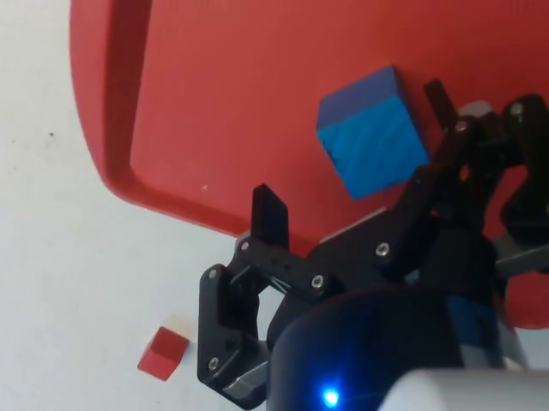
<question>Estimate the small blue block at (x=366, y=133)'s real width, not how big it looks in the image. I need it in millimeters.</question>
<answer>~47 millimeters</answer>
<question>how wide is the small red block at (x=165, y=351), more than 20 millimeters? (Y/N)</question>
<answer>Y</answer>
<question>How far would I have to move to get from the small red block at (x=165, y=351) to the small blue block at (x=366, y=133) in a straight line in millimeters?</question>
<answer>~276 millimeters</answer>
<question>Tell me how far into the scene the small blue block at (x=366, y=133) sits, measured from the camera. I need it in millimeters.</question>
<answer>~282 millimeters</answer>
